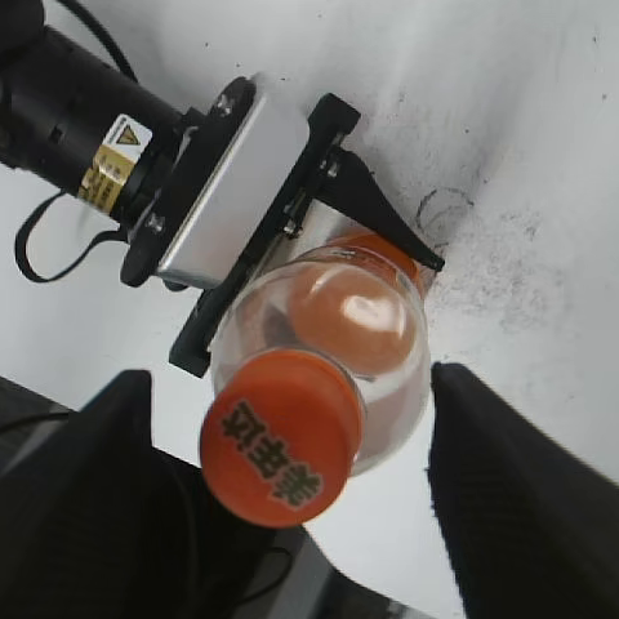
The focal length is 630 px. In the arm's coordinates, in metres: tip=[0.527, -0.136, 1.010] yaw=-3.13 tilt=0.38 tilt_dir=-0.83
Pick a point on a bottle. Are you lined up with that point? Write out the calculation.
Bottle: pixel (323, 355)
Spot straight below the gripper: (292, 417)
Offset right in the picture: about 0.005 m
Offset up in the picture: about 0.012 m
Picture right, in the arm's axes = (cos(yaw), sin(yaw)) = (cos(-3.13), sin(-3.13)) = (-1.000, -0.012)
Picture up, in the arm's axes = (-sin(yaw), cos(yaw)) = (0.012, -1.000)
Move = offset right * picture right + offset up * picture up = 0.005 * (-1.000, -0.012) + 0.012 * (0.012, -1.000) = (-0.005, -0.012) m
Target = tip + move = (0.527, -0.136) + (-0.005, -0.012) = (0.522, -0.148) m
Length of the move = sqrt((-0.005)^2 + (-0.012)^2) = 0.013 m
Lined up (within 0.02 m)? 0.013 < 0.02, so yes
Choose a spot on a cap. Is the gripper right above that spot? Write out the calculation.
Cap: pixel (283, 428)
Spot straight below the gripper: (292, 417)
Offset right in the picture: about 0.001 m
Offset up in the picture: about 0.003 m
Picture right, in the arm's axes = (cos(yaw), sin(yaw)) = (cos(-3.13), sin(-3.13)) = (-1.000, -0.012)
Picture up, in the arm's axes = (-sin(yaw), cos(yaw)) = (0.012, -1.000)
Move = offset right * picture right + offset up * picture up = 0.001 * (-1.000, -0.012) + 0.003 * (0.012, -1.000) = (-0.001, -0.003) m
Target = tip + move = (0.527, -0.136) + (-0.001, -0.003) = (0.526, -0.139) m
Length of the move = sqrt((-0.001)^2 + (-0.003)^2) = 0.003 m
Lined up (within 0.02 m)? 0.003 < 0.02, so yes
